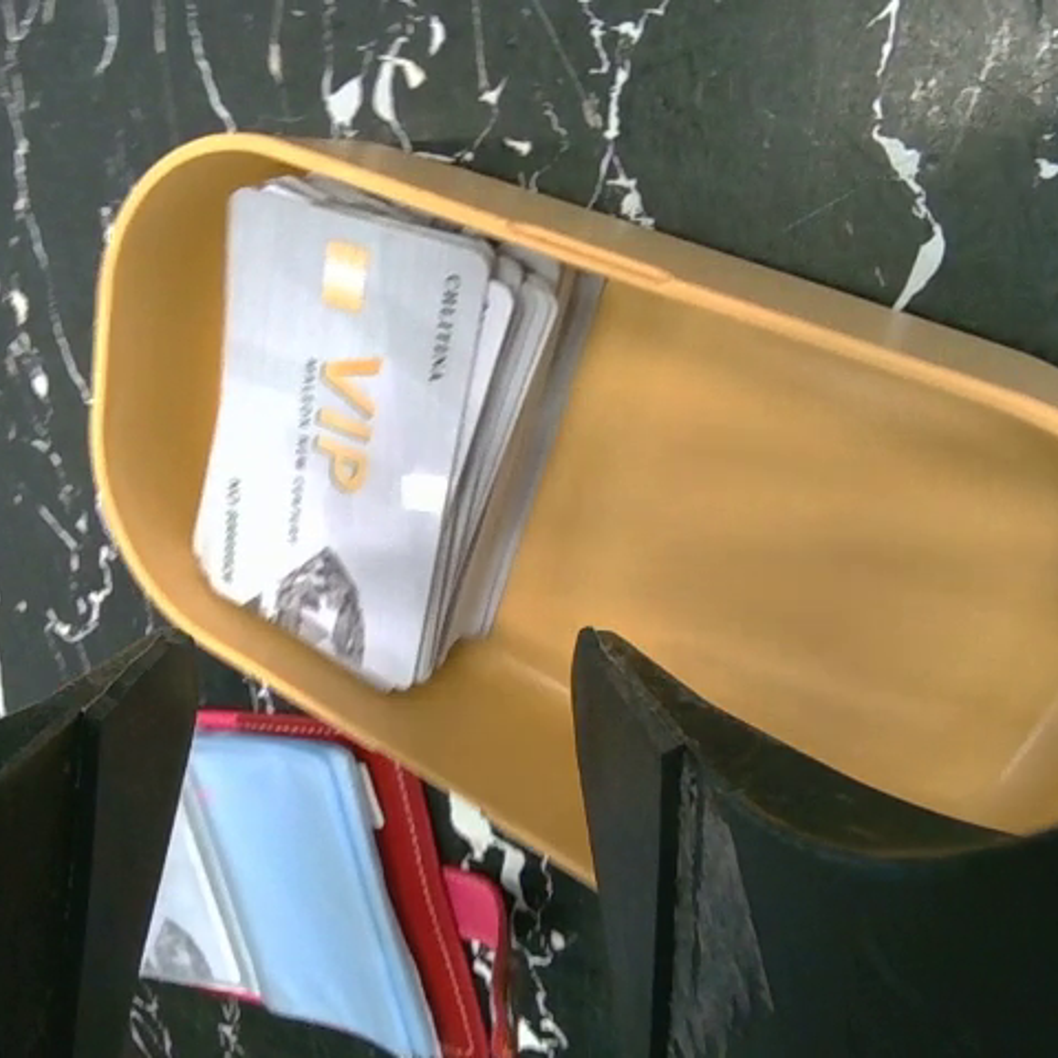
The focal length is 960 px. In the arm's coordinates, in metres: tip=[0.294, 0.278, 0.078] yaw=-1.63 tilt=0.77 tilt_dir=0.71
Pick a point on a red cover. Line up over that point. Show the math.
Red cover: at (450, 904)
Where the gripper would land: (551, 539)
Offset right in the image ≈ -0.026 m
Offset up in the image ≈ -0.106 m
Image right, in the arm's axes = (cos(yaw), sin(yaw)) = (cos(-1.63), sin(-1.63)) = (-0.059, -0.998)
Image up, in the arm's axes = (-sin(yaw), cos(yaw)) = (0.998, -0.059)
Move = offset right × image right + offset up × image up = -0.026 × (-0.059, -0.998) + (-0.106) × (0.998, -0.059) = (-0.104, 0.032) m
Target = tip + move = (0.294, 0.278) + (-0.104, 0.032) = (0.190, 0.310) m
Distance to move = √((-0.104)² + 0.032²) = 0.109 m
Lined up before moving (within 0.02 m)? 0.109 ≥ 0.02, so no
